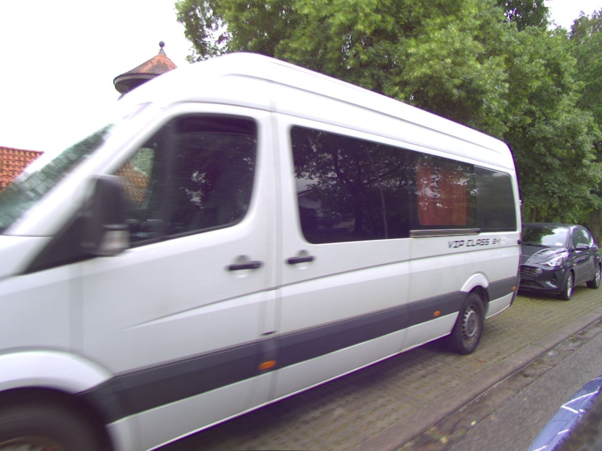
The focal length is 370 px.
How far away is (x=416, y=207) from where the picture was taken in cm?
344

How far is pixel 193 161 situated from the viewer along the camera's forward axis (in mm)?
1961

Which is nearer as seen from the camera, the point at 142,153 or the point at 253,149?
the point at 142,153

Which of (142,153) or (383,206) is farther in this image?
(383,206)

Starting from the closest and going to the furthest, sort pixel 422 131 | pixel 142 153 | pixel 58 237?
1. pixel 58 237
2. pixel 142 153
3. pixel 422 131

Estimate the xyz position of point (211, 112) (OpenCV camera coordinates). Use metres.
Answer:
(-0.51, -0.62, 2.08)

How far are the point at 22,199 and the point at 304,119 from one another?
226 centimetres

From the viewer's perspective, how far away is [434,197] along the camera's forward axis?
3929mm

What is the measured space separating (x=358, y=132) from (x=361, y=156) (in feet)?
0.63

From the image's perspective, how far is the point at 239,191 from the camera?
2188 mm

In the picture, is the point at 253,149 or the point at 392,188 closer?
the point at 253,149

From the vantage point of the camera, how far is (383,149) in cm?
314

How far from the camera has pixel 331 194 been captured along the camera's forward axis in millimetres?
2555

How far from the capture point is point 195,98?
201 cm

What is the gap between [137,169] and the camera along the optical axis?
1.77 m

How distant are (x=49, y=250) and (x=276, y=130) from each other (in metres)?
1.44

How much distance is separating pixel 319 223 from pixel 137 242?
1185 mm

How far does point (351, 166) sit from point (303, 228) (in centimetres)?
66

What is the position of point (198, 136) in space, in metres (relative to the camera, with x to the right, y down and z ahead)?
(-0.58, -0.48, 2.05)

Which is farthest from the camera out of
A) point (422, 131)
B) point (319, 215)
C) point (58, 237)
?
point (422, 131)

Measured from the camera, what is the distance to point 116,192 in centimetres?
174

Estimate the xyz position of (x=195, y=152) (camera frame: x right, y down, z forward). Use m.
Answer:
(-0.57, -0.38, 1.97)

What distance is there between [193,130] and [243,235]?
0.63 meters
